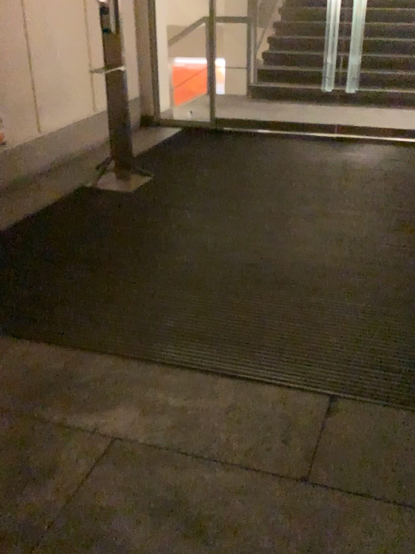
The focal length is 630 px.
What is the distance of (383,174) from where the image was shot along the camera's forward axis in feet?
16.4

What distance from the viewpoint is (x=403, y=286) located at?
3.23 meters

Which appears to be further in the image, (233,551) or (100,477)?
(100,477)

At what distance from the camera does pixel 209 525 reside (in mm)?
1813

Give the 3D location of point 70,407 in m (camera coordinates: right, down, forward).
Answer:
(-0.51, 0.48, 2.33)

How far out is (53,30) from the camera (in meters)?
5.05

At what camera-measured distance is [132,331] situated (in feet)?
9.35

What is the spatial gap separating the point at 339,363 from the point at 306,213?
1829 millimetres

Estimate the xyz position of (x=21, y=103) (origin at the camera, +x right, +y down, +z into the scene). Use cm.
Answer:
(-140, -130, 480)

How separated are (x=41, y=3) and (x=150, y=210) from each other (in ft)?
6.27

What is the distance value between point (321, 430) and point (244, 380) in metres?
0.40

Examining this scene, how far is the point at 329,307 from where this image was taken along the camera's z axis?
3036mm

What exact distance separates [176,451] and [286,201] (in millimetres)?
2686

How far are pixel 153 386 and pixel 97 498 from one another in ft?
2.00

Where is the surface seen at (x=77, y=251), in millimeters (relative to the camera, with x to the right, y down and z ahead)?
(-765, -150, 3718)

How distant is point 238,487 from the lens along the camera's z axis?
1953mm

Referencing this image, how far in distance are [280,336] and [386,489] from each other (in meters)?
0.98

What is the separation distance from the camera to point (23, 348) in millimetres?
2721

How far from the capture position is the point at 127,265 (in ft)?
11.5
